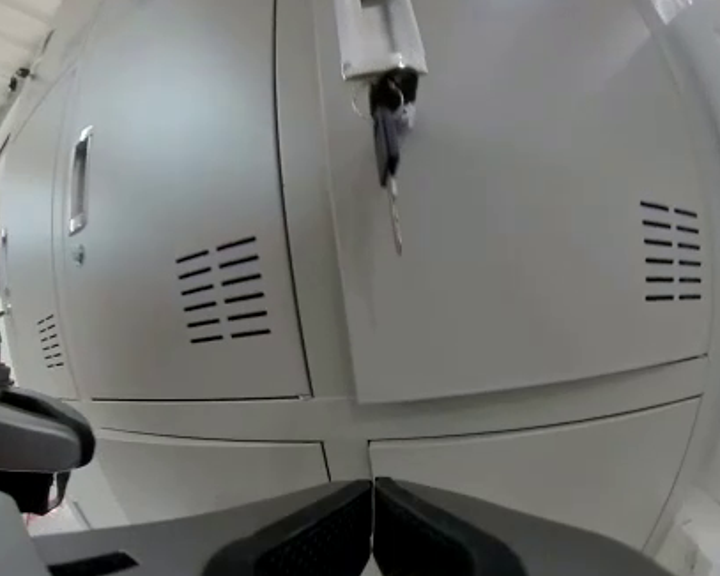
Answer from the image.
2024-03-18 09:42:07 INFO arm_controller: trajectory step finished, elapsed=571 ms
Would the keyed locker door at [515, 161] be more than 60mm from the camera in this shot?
yep
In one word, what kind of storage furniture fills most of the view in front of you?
Lockers
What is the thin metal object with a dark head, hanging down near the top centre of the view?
A key
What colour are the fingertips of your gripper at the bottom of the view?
Black
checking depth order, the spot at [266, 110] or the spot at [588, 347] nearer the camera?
the spot at [588, 347]
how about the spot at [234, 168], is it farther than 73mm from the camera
yep
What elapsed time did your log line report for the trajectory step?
The log line reported an elapsed time of 571 ms.
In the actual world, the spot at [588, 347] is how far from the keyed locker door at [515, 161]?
105mm
